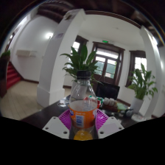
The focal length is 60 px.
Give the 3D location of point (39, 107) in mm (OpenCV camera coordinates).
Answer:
(-1019, 586, 1161)

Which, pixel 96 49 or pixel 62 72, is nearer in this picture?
pixel 62 72

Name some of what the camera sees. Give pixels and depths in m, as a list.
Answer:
- bottle (83,110): 0.093 m

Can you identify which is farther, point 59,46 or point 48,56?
point 48,56

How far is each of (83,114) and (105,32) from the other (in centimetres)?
365.7

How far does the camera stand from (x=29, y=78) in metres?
2.225

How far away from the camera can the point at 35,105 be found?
44.10 inches

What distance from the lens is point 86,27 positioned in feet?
7.799

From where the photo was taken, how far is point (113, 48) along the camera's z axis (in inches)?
119.21

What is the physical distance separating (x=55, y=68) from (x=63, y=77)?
402 mm

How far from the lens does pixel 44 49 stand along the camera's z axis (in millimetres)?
2413

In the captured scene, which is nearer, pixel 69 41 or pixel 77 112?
pixel 77 112

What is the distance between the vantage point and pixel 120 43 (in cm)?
280.5

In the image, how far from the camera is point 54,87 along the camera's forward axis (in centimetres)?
127.8

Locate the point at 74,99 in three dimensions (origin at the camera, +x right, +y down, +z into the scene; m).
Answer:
(-0.013, 0.028, 0.100)

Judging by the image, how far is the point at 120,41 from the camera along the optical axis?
260.9 cm

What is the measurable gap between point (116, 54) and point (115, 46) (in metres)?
0.590

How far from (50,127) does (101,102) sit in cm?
60.5
